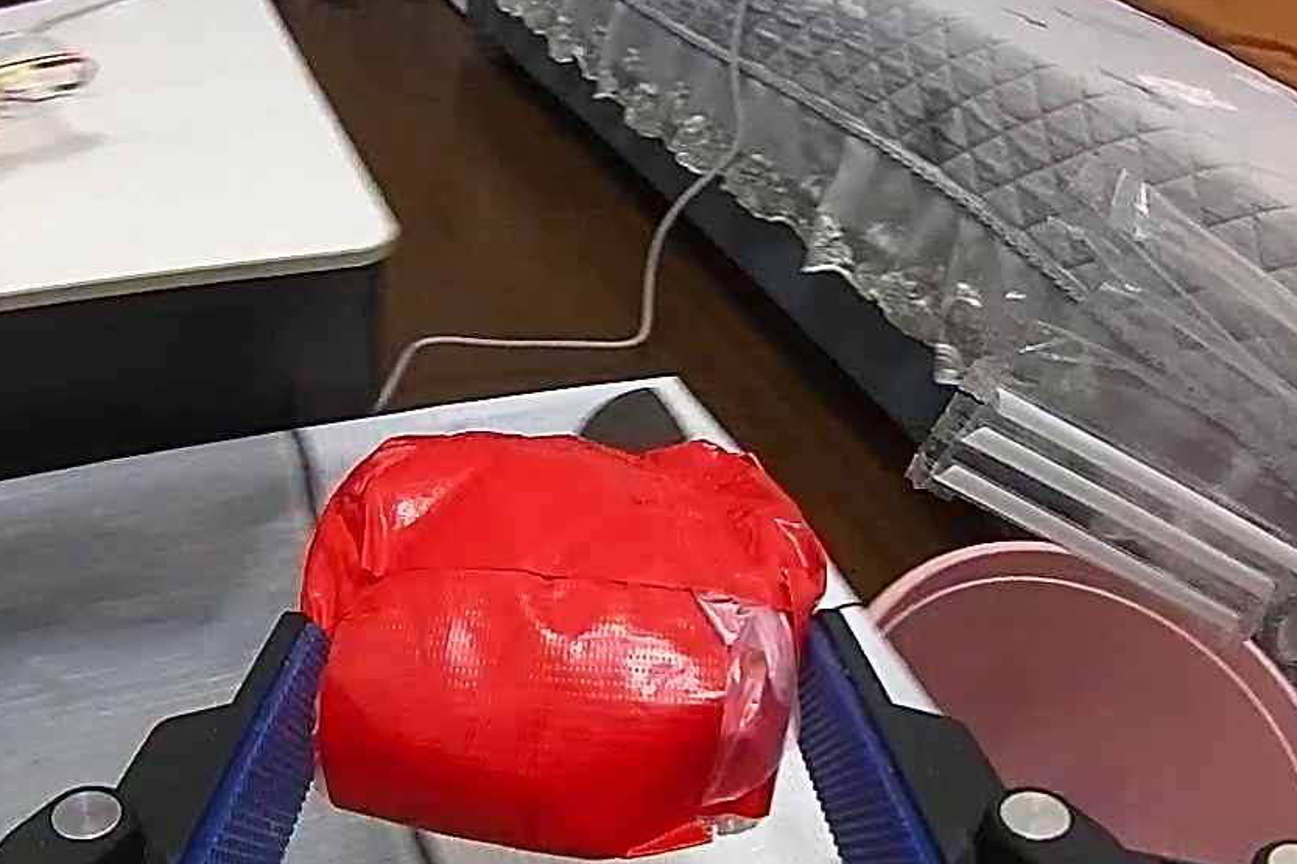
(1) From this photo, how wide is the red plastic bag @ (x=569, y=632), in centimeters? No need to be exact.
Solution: 6 cm
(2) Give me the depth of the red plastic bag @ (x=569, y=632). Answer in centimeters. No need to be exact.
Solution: 11 cm
